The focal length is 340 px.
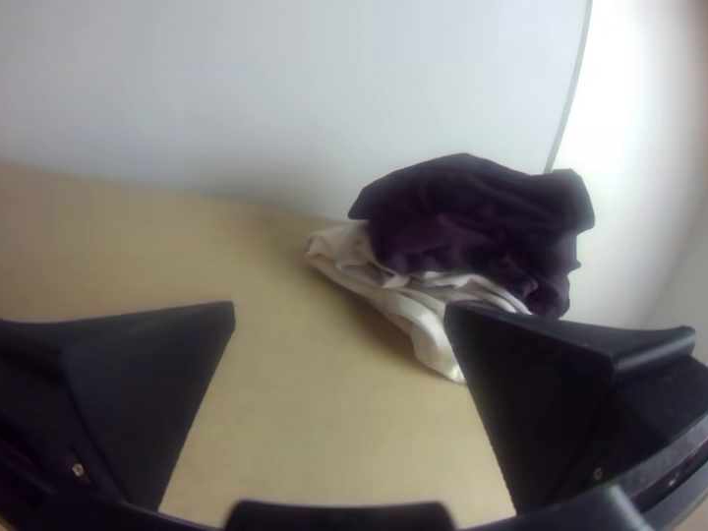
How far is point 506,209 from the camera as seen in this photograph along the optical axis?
300 mm

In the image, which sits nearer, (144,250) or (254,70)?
(144,250)

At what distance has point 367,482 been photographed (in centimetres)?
21.3

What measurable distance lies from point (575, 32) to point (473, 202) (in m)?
0.658

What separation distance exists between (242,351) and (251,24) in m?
0.578

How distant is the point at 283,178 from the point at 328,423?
533mm

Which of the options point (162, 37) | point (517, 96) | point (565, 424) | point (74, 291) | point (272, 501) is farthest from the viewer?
point (517, 96)

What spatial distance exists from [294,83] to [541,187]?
490 millimetres

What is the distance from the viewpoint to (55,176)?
455 mm

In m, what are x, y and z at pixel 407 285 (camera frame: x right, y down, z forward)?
(0.056, 0.022, 0.354)

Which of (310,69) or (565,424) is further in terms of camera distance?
(310,69)

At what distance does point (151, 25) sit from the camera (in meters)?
0.459

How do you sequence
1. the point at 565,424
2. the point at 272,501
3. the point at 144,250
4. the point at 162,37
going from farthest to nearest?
the point at 162,37, the point at 144,250, the point at 272,501, the point at 565,424

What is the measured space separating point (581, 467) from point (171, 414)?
3.61 inches

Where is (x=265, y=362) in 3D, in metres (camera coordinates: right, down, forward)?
(-0.079, 0.089, 0.291)

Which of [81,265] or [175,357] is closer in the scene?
[175,357]

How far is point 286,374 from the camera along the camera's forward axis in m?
0.286

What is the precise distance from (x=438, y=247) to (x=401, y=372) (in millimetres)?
127

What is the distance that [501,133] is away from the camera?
654 mm

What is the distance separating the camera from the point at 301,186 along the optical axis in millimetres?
684

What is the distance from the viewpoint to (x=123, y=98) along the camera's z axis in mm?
533

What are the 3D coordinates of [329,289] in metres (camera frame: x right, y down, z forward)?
(-0.029, 0.030, 0.412)

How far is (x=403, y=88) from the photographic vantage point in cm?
59.3
